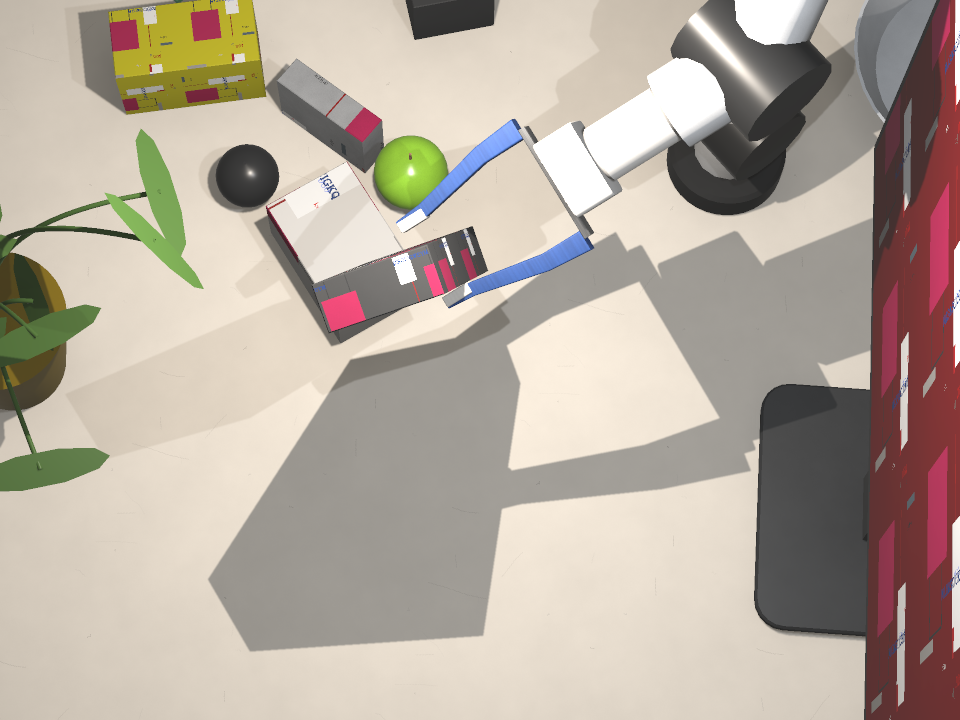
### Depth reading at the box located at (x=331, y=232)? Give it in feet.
around 6.5 feet

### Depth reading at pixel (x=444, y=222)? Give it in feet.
around 6.8 feet

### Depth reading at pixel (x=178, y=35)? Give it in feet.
around 6.7 feet

